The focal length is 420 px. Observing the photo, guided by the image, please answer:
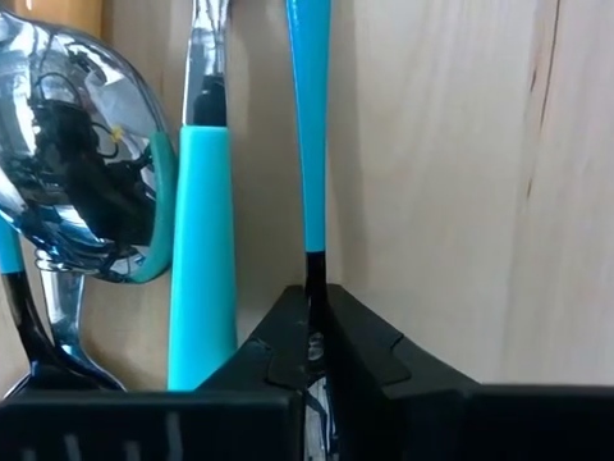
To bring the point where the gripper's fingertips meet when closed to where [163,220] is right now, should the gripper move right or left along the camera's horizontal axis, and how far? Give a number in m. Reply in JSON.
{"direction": "left", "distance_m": 0.032}

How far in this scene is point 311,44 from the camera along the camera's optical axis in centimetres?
8.8

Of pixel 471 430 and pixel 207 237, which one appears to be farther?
pixel 207 237

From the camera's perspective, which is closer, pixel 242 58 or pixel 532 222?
pixel 242 58

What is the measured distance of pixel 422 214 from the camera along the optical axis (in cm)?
11.0

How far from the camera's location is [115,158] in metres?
0.077

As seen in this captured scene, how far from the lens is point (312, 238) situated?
0.326 feet

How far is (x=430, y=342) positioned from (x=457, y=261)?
25mm

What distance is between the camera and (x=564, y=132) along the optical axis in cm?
11.2

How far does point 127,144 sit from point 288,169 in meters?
0.037

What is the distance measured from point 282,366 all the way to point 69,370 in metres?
0.065

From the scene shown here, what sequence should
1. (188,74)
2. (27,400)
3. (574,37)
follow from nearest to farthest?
1. (27,400)
2. (188,74)
3. (574,37)

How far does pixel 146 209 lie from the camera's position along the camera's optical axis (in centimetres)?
8.2

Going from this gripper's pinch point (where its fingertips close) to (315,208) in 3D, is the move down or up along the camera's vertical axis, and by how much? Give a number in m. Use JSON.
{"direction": "up", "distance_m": 0.025}

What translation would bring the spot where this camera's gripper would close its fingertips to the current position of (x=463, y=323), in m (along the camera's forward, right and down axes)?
(0.012, 0.043, 0.007)

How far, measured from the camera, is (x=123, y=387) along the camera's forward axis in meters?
0.104

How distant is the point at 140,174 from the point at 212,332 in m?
0.038

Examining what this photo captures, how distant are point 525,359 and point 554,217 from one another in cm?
4.4

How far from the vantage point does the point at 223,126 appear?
0.085 m

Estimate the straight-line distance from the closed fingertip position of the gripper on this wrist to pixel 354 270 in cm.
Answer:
1.4

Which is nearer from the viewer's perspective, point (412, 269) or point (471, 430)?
point (471, 430)

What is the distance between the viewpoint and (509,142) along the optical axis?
0.110m

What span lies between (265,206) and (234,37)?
0.126 ft

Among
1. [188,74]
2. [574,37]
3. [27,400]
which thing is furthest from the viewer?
[574,37]

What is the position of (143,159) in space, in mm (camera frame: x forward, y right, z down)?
(80, -32, -14)

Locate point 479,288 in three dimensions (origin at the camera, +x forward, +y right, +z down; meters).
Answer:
(0.120, 0.048, 0.016)

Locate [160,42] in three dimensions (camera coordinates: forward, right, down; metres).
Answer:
(0.085, -0.031, -0.039)
